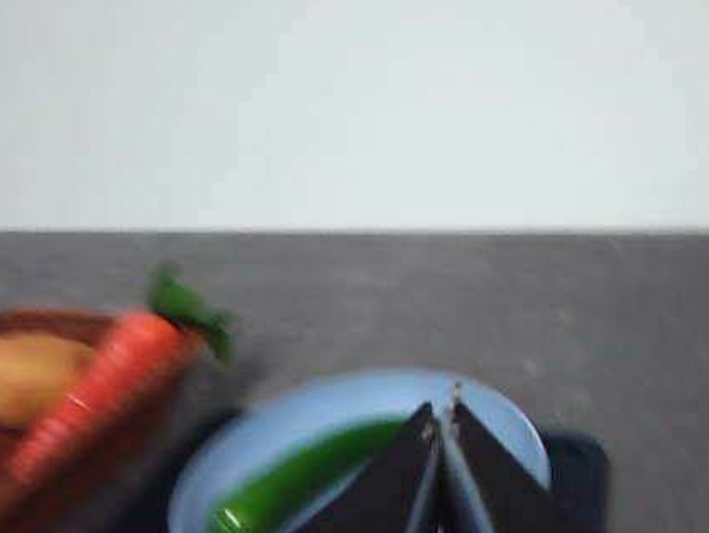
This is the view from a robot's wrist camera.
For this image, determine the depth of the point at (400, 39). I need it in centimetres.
74.1cm
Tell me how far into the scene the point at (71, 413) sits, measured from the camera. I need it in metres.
0.471m
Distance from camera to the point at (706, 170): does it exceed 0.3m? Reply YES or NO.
YES
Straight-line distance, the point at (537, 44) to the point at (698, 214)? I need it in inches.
9.0in
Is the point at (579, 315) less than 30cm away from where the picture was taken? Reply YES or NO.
NO
